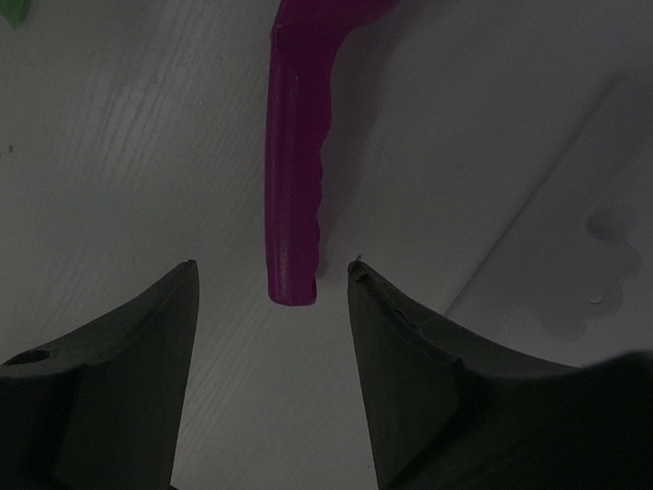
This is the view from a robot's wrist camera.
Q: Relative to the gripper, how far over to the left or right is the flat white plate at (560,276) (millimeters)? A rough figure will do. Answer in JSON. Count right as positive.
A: {"right_mm": 114}
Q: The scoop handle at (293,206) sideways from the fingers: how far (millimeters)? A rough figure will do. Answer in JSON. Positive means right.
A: {"right_mm": 8}
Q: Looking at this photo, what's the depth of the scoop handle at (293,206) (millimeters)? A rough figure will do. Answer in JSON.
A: {"value_mm": 179}
